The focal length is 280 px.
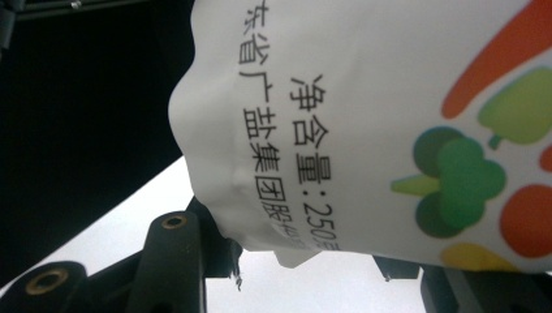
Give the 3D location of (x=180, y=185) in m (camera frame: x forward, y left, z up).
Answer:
(0.405, 0.136, -0.042)

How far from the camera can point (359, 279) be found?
0.205 m

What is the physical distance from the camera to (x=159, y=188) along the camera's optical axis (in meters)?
0.413

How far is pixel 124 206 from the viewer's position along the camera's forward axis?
0.392 m

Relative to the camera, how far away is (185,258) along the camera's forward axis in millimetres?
61

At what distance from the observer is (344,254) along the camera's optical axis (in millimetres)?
228

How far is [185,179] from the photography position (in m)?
0.416

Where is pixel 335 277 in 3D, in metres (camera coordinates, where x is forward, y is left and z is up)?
(0.213, -0.045, -0.091)

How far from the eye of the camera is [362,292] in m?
0.196

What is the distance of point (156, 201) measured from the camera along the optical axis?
38.4 centimetres

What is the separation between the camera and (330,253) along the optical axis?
0.233 metres

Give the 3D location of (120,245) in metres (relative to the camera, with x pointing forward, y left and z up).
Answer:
(0.317, 0.175, -0.101)

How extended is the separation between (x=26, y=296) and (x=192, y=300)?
0.030 metres
